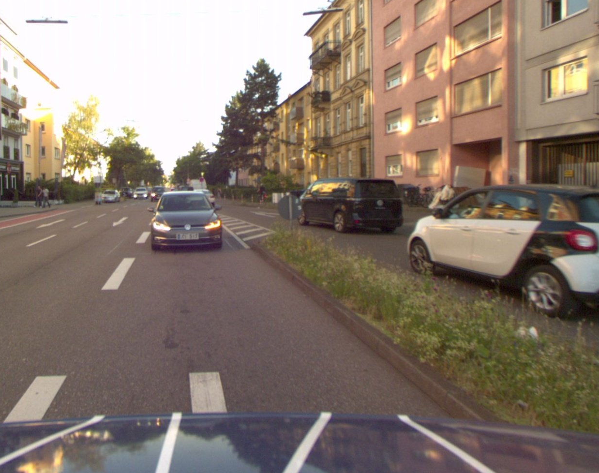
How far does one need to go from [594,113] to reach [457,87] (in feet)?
24.3

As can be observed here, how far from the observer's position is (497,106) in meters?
21.4

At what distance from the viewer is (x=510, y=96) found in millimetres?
20654

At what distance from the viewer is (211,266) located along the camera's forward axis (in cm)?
921

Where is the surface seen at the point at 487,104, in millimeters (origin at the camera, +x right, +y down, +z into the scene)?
(7844, -5999, 22238)

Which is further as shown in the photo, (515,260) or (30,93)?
(30,93)

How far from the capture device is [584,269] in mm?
5534

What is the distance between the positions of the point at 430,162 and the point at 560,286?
22274mm

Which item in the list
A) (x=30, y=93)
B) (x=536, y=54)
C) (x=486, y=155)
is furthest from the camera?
(x=30, y=93)

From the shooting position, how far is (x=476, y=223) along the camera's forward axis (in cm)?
720

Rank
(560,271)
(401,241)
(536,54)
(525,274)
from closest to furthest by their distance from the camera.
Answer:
(560,271) < (525,274) < (401,241) < (536,54)

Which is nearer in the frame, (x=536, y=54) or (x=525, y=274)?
(x=525, y=274)

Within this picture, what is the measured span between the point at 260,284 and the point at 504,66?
17.7 metres

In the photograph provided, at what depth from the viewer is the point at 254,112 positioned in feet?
154

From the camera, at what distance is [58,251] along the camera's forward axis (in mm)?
10931

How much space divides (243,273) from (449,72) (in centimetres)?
1961

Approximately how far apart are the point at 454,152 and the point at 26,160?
3925cm

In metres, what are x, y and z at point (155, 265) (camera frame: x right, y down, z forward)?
(-3.11, 0.66, 9.00)

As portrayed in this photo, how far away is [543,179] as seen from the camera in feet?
67.6

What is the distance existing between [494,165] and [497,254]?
1968 cm

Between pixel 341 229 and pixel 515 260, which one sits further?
pixel 341 229

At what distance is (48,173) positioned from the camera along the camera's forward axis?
43817 mm

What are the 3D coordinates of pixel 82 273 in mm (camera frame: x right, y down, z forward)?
(-4366, 787, 8147)
